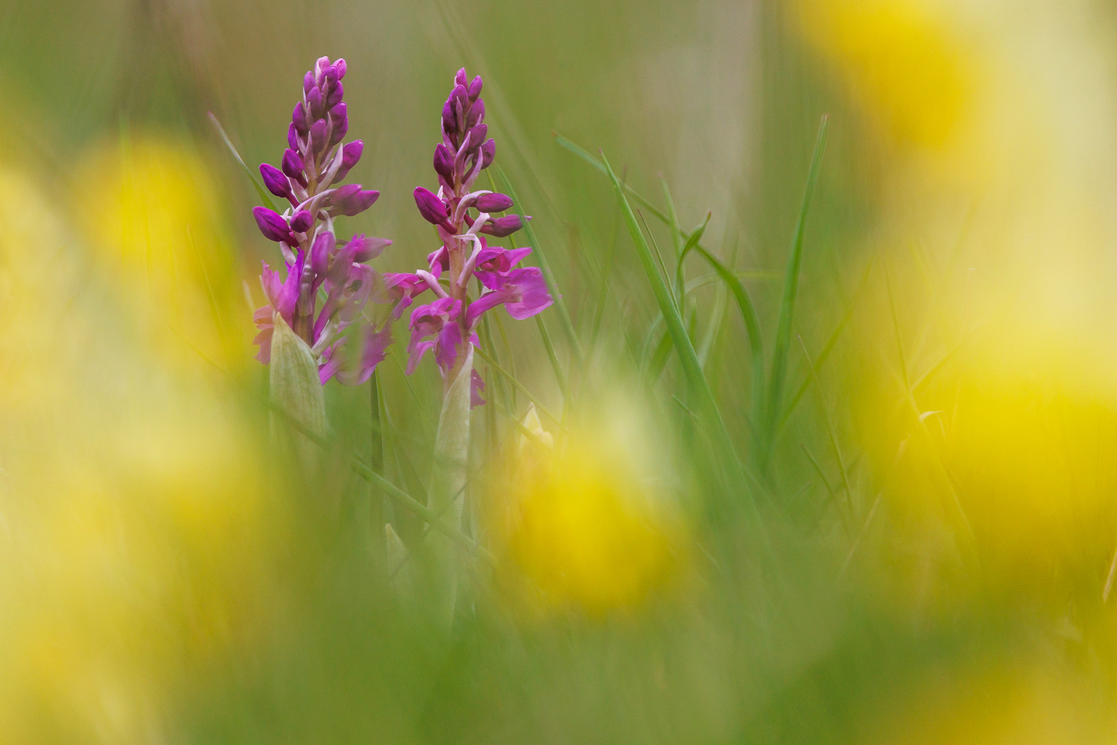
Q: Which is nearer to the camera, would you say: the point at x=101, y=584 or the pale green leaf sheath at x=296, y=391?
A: point at x=101, y=584
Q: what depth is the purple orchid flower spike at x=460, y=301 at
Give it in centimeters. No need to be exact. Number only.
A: 26
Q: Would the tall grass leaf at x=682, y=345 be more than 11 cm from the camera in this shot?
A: Yes.
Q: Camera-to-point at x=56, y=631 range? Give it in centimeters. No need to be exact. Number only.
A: 14
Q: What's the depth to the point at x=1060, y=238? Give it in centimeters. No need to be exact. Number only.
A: 17
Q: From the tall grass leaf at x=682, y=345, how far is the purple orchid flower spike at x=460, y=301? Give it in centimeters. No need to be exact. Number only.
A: 8
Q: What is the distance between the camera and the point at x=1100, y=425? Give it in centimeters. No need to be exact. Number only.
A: 15
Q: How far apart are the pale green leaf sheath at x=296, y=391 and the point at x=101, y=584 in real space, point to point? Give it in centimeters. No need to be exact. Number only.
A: 11
